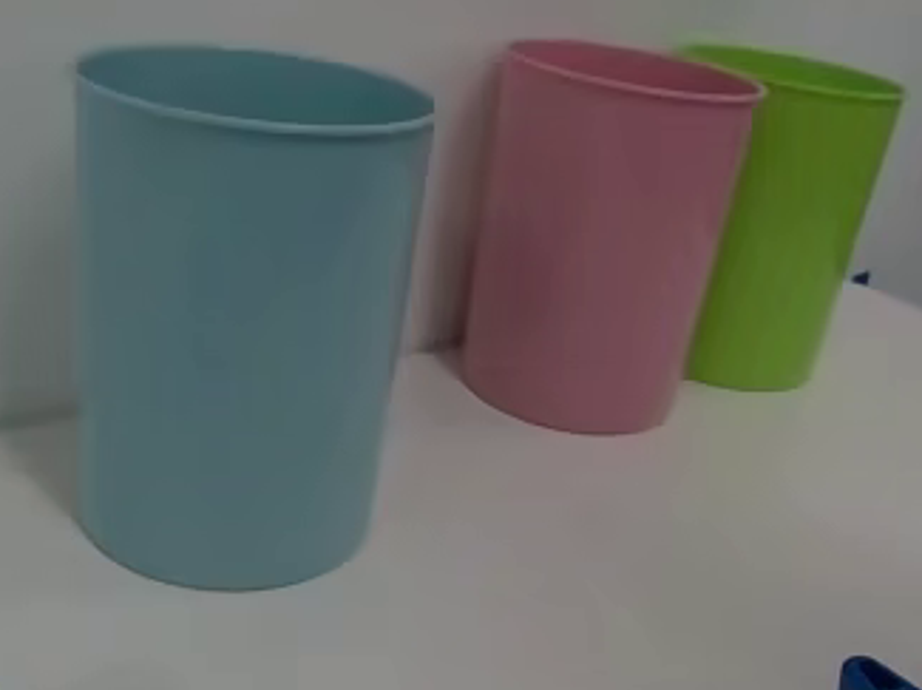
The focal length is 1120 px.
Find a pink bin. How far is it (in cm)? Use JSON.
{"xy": [605, 205], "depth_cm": 66.1}
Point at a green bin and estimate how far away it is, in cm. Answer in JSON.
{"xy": [804, 188], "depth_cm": 74.7}
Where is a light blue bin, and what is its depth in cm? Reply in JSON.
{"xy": [242, 271], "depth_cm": 44.7}
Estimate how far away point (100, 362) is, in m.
0.491
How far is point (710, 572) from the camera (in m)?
0.585
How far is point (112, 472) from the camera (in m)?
0.507
